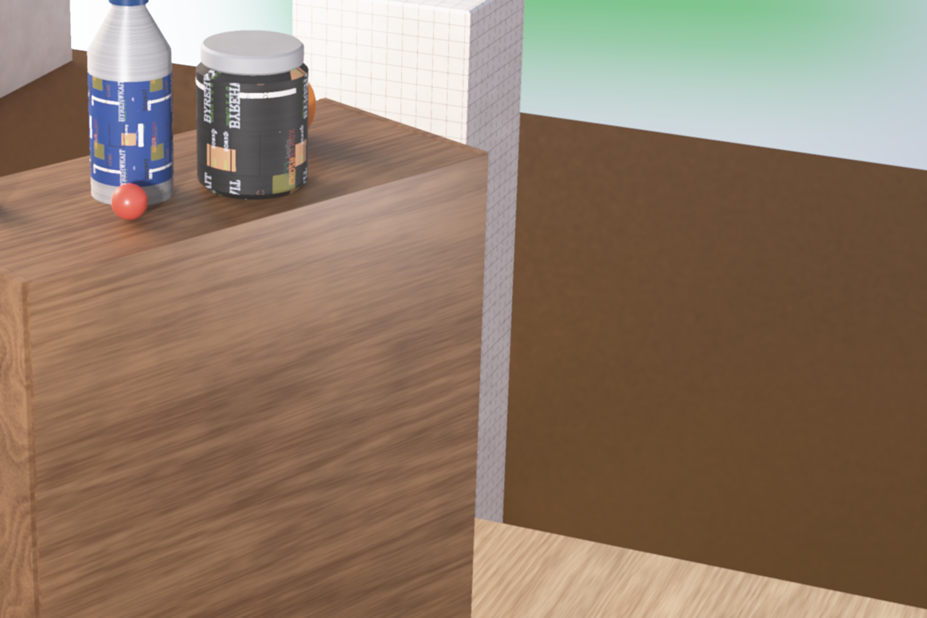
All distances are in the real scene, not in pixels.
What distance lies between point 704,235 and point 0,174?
1816 millimetres

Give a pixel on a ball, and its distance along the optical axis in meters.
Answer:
(129,201), 1.720 meters

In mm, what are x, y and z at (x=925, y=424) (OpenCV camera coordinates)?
(942, 235, 4790)

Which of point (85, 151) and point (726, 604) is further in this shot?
point (85, 151)

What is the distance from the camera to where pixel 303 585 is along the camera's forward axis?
6.223 feet

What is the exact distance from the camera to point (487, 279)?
332.9 cm

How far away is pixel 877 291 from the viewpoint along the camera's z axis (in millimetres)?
5482

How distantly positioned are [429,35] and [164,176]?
1.38 m

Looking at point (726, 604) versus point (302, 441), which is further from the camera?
point (726, 604)

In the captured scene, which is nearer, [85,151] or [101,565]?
[101,565]

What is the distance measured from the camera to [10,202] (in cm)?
176.2

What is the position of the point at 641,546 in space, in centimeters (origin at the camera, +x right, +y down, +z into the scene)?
(32.1, 43.0, 424.8)

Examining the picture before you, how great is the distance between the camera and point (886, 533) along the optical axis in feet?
14.20

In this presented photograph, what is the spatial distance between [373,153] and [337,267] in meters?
0.13

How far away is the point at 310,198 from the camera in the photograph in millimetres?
1793

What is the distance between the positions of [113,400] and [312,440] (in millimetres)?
213

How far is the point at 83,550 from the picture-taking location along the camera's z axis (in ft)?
5.63

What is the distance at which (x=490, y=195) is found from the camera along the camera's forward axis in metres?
3.28
